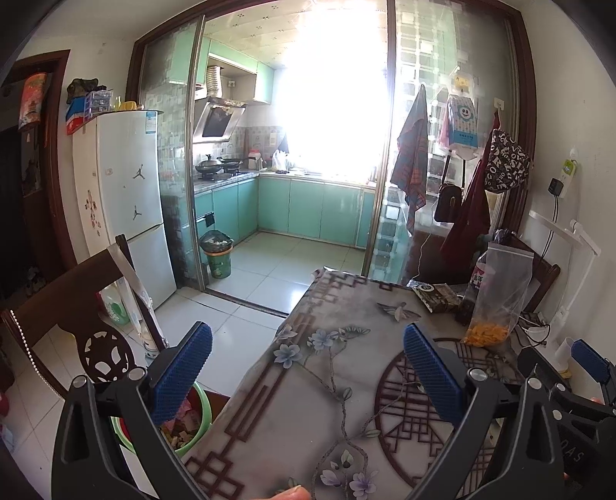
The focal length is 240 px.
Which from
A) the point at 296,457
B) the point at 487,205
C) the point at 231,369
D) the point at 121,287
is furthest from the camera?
the point at 231,369

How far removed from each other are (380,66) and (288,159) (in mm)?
1768

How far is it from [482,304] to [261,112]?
343.0 cm

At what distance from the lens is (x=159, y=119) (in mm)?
1296

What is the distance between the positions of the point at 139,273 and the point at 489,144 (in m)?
2.17

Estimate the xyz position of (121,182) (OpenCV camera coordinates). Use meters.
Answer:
(-1.144, -0.468, 1.051)

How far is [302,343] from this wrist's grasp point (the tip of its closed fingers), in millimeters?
399

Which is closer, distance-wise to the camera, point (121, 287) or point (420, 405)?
point (420, 405)

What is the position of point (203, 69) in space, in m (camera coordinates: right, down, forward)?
(-0.961, -1.742, 1.484)

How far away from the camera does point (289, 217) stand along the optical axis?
9.341 feet

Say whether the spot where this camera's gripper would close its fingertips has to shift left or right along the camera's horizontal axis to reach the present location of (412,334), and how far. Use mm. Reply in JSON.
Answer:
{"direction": "right", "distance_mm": 49}

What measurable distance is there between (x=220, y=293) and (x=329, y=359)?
5.105 ft

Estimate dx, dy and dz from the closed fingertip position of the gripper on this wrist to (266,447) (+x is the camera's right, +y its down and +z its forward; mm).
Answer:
(-66, 263, 151)

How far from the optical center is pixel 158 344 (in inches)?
22.61

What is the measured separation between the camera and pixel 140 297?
1.677 ft

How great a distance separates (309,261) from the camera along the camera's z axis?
2403mm

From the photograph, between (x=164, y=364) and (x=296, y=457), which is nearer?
(x=164, y=364)

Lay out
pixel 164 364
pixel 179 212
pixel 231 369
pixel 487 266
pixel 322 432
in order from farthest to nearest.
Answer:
pixel 179 212 > pixel 231 369 > pixel 487 266 > pixel 322 432 > pixel 164 364

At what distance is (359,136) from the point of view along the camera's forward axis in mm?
2583

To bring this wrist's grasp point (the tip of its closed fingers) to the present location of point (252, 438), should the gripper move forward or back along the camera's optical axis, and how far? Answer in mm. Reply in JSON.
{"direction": "forward", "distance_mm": 162}

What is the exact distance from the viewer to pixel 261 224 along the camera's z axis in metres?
3.02

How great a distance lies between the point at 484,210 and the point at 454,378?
3.565 feet

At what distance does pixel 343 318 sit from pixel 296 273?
1611 mm

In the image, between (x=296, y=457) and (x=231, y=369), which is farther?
(x=231, y=369)

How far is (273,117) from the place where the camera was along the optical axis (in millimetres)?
2847

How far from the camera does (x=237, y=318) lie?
62.50 inches

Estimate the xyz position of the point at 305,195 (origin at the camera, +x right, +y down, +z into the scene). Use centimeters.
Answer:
(-4.0, -72.7, 265.8)
